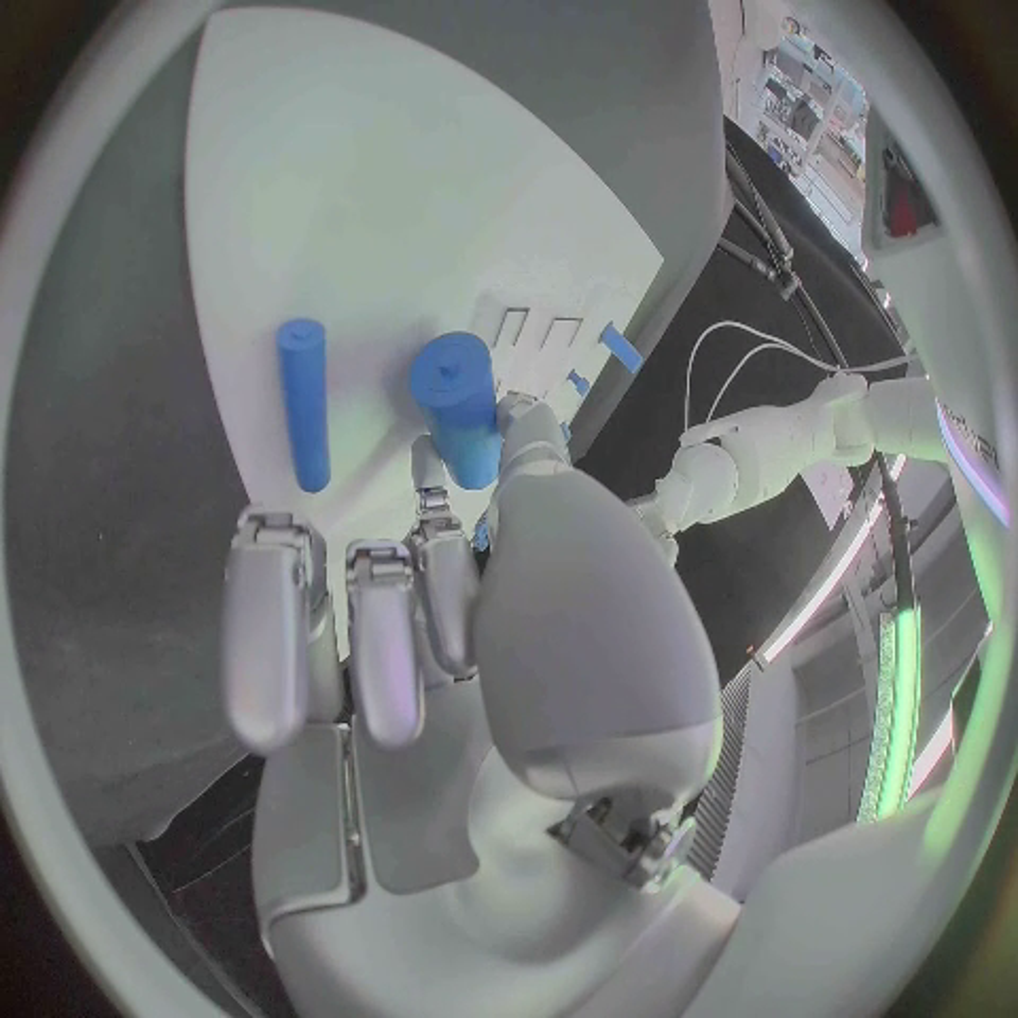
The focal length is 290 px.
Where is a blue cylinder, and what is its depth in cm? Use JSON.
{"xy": [302, 340], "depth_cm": 6.1}
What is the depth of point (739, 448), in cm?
30.6
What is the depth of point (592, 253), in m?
0.151
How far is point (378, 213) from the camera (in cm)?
6.1
